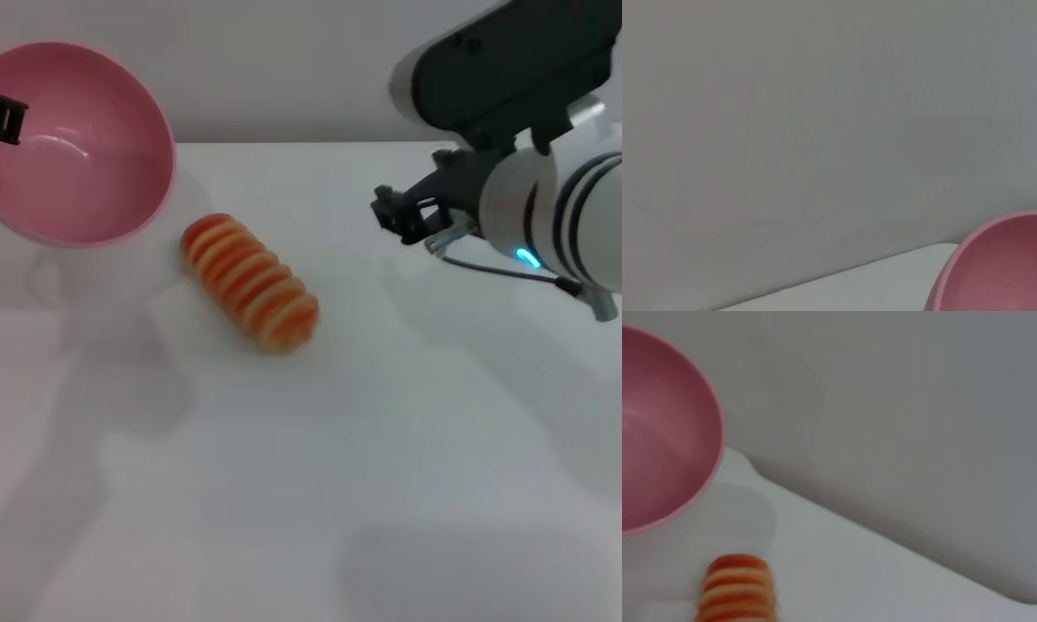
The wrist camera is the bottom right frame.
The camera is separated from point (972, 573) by 0.450m.
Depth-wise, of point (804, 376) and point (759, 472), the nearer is point (804, 376).
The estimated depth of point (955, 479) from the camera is 0.388m.
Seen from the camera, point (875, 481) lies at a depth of 0.441m.
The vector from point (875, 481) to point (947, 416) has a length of 0.121m.
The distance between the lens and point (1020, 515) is 0.374m.
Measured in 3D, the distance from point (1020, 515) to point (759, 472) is 0.313m.
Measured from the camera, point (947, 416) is 0.353m away.
